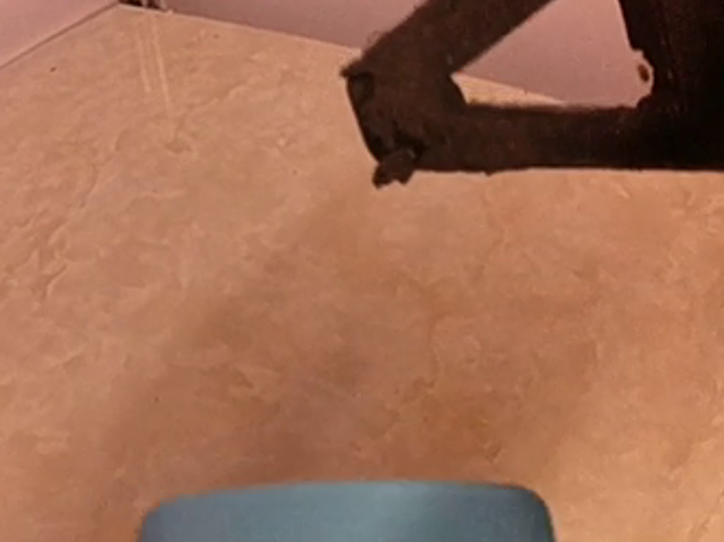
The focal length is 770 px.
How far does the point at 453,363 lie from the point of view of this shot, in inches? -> 13.4 inches.
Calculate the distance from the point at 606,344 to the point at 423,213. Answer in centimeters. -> 12.9 centimeters.
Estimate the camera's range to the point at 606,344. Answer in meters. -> 0.347 meters.
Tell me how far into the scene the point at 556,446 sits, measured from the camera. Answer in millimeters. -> 304 millimeters.
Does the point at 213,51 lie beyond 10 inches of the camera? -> Yes.
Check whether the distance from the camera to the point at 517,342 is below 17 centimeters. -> No.
